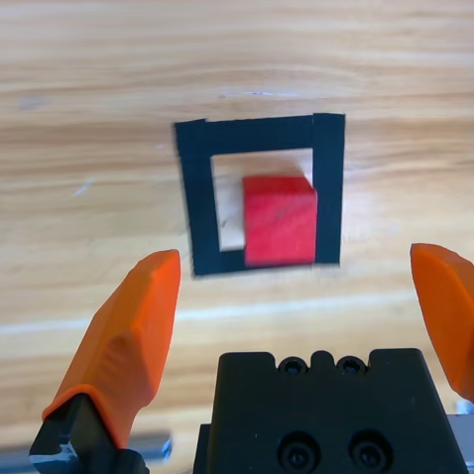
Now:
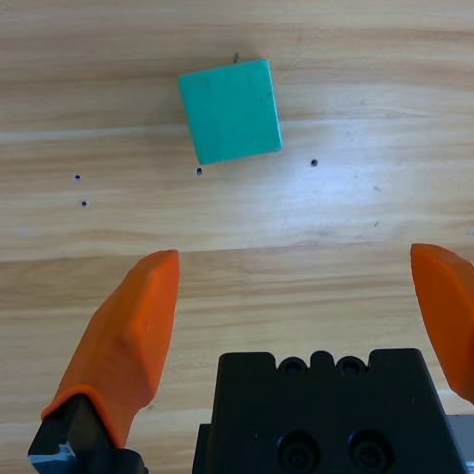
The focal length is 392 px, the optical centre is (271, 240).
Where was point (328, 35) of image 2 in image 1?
out of view
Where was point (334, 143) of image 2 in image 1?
out of view
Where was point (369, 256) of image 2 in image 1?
out of view
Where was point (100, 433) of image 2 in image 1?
on the gripper
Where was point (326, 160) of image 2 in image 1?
out of view
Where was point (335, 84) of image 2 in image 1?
out of view
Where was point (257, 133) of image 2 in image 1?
out of view
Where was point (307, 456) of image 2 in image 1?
on the gripper
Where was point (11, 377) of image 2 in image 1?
out of view
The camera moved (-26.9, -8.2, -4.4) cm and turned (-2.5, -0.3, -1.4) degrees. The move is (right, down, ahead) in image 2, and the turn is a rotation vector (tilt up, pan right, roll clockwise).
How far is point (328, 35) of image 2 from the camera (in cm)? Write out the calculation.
Match in image 1: out of view, so can't triangulate
Estimated depth ≈ 20.2 cm
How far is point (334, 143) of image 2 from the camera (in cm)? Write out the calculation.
Match in image 1: out of view, so can't triangulate
Estimated depth ≈ 22.6 cm
